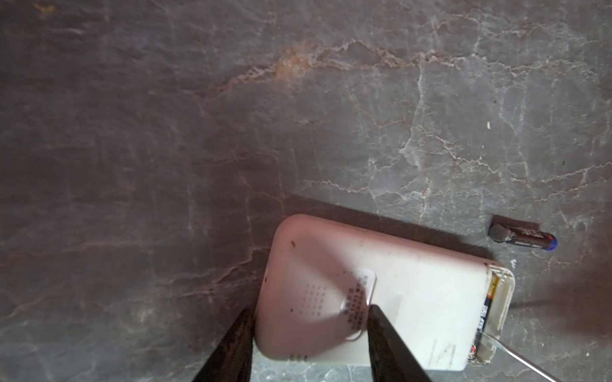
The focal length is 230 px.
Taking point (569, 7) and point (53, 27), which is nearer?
point (53, 27)

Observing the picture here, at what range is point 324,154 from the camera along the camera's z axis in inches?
4.00

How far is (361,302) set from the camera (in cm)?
9.5

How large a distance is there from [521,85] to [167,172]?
0.597ft

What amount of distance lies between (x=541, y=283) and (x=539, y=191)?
0.057 m

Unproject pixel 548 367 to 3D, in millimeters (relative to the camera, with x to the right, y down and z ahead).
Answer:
(167, 113, 158)

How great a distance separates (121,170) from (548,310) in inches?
9.81

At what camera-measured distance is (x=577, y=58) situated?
134mm

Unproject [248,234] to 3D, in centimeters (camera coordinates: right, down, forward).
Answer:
(-2.4, 1.7, 9.7)

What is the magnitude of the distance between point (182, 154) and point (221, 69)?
33 mm

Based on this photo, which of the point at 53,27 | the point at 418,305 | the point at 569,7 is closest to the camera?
the point at 53,27

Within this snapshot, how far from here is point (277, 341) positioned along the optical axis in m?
0.089

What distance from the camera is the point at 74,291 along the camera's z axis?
84 millimetres

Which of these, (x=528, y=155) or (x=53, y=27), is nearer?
(x=53, y=27)

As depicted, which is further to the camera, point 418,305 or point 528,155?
point 528,155

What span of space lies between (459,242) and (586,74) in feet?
0.422

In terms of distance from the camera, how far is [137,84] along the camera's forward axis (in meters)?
0.082

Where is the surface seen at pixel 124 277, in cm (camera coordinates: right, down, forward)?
(-6.7, 3.0, 8.7)

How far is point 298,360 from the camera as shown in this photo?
92 millimetres

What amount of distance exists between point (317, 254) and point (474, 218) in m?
0.097

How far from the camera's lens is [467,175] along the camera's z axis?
0.123 m

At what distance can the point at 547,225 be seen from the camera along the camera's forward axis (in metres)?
0.143

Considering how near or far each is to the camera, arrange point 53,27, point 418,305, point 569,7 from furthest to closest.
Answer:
point 569,7 > point 418,305 > point 53,27
